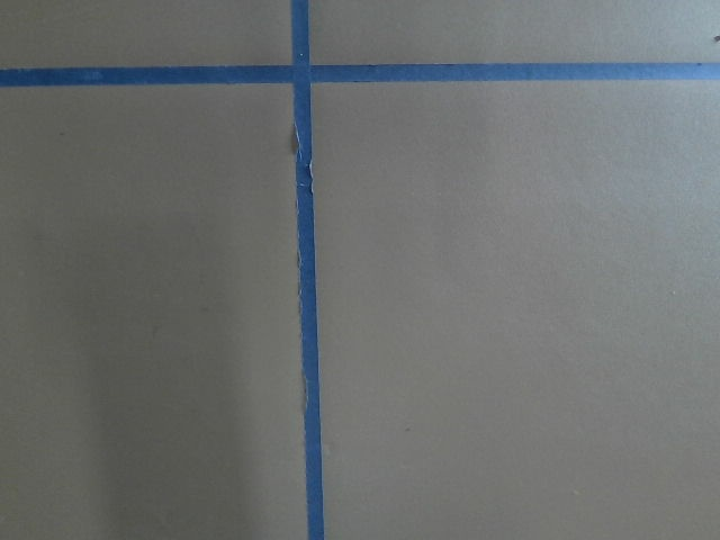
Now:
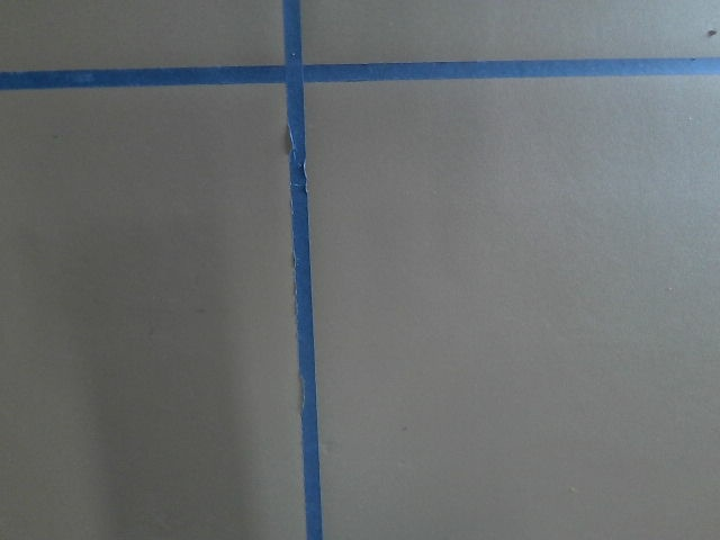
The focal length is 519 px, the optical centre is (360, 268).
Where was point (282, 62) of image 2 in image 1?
[290, 62]
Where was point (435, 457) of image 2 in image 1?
[438, 458]
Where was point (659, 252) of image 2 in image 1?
[664, 256]
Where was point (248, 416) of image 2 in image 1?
[250, 416]
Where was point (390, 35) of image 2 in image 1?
[398, 36]
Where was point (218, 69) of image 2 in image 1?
[226, 68]
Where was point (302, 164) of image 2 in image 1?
[308, 164]
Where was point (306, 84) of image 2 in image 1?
[313, 85]
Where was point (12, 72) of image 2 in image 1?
[20, 69]
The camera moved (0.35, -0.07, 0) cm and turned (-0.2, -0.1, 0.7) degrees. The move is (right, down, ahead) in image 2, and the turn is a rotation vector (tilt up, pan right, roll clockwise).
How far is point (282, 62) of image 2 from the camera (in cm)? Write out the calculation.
Match in image 1: (290, 62)
Lens distortion: small
With the camera's turn undone = (290, 62) rotated by (0.2, 0.1, -0.7) degrees = (288, 61)
Parallax in x = 288 - 282 = 6 px, too small to triangulate
Estimated depth ≈ 30.9 cm
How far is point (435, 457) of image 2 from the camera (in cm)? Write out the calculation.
Match in image 1: (438, 458)
Lens distortion: small
With the camera's turn undone = (438, 458) rotated by (0.2, 0.1, -0.7) degrees = (441, 455)
Parallax in x = 441 - 435 = 6 px, too small to triangulate
Estimated depth ≈ 33.8 cm
